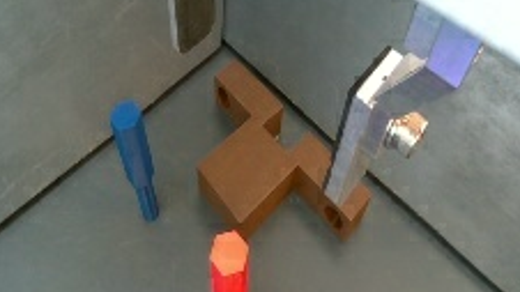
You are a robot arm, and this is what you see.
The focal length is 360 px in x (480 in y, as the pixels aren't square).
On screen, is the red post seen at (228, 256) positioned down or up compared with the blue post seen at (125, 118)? down
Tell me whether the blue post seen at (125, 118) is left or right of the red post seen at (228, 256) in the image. left
